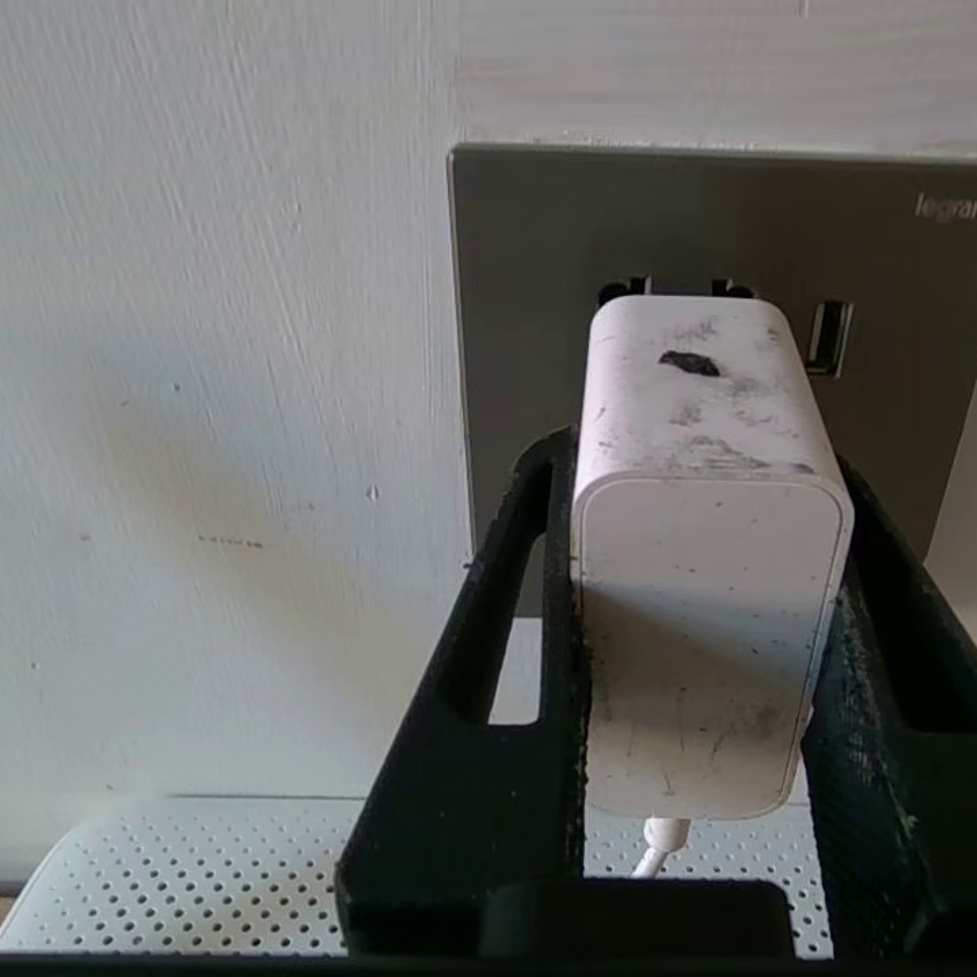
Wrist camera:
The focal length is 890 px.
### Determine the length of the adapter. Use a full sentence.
The longest visible dimension of the adapter is 7.1 cm.

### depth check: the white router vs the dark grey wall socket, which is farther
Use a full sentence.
Between the dark grey wall socket and the white router, the one that lies farther from the camera is the white router.

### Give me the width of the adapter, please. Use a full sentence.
To grasp the adapter, the gripper must open about 2.9 cm.

